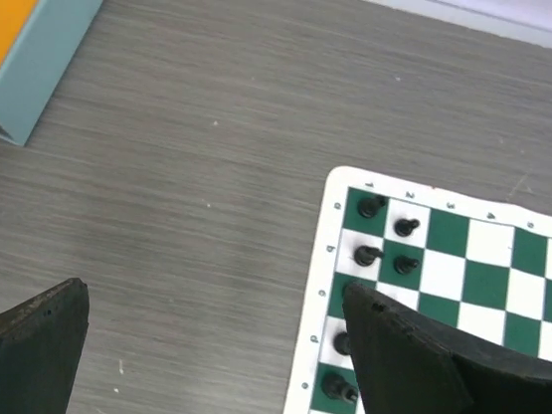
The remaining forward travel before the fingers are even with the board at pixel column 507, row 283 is 12 cm.
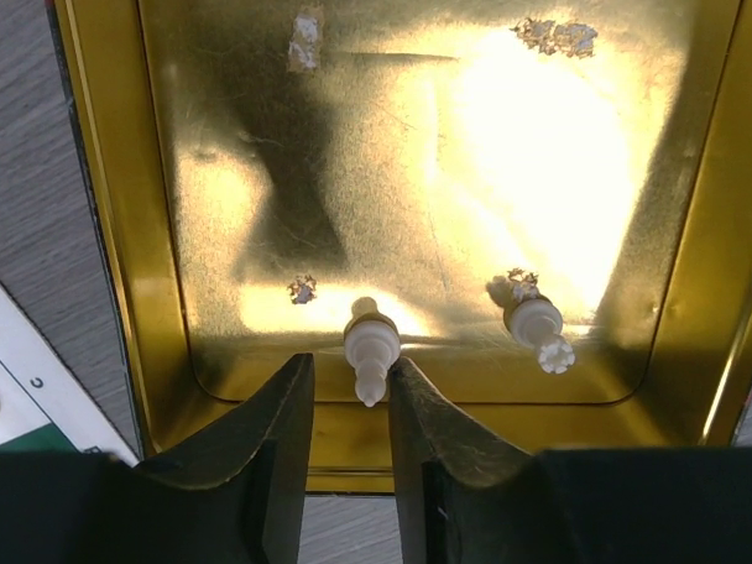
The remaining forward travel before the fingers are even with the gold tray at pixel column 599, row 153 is 6 cm.
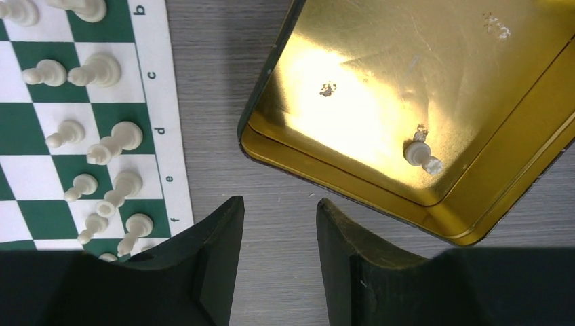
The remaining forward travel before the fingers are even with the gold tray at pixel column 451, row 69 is 9 cm.
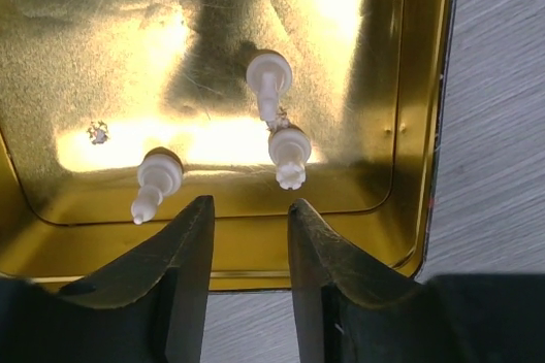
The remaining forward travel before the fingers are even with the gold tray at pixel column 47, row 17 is 7 cm.
